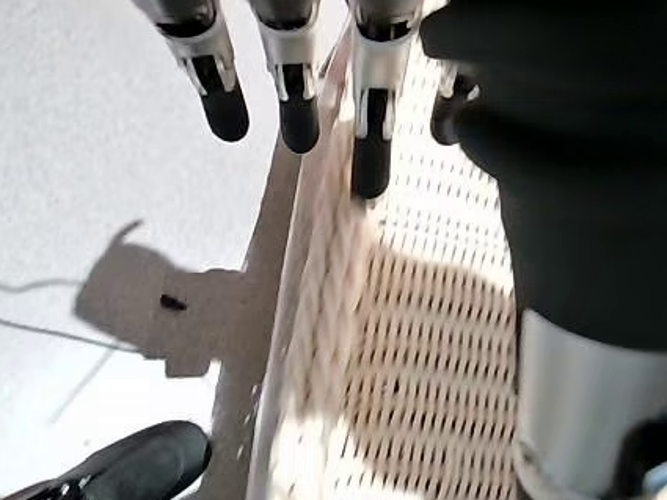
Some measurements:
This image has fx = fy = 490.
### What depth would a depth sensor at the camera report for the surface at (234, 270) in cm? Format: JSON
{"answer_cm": 52.5}

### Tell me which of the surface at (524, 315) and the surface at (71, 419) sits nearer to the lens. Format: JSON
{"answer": "surface at (524, 315)"}

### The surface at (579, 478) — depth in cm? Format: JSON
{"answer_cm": 7.9}

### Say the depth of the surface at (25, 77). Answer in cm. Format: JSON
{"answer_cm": 51.4}

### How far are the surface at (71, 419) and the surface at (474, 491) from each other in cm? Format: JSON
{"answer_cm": 38.6}

